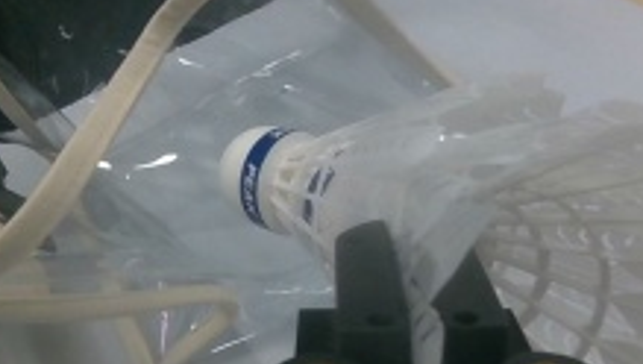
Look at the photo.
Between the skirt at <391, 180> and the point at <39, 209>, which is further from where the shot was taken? point at <39, 209>
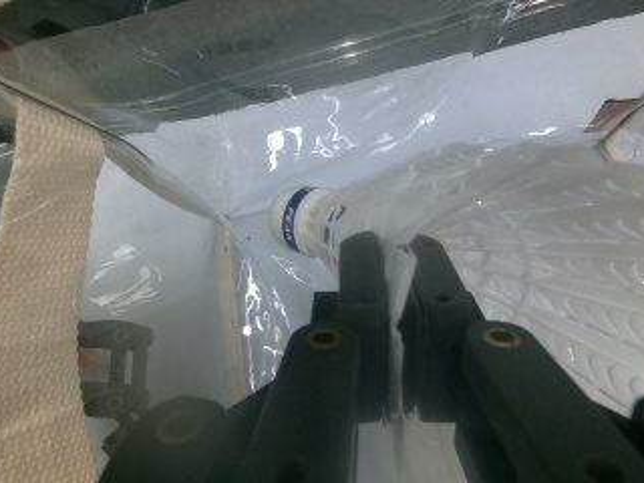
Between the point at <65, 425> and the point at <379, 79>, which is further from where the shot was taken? point at <379, 79>
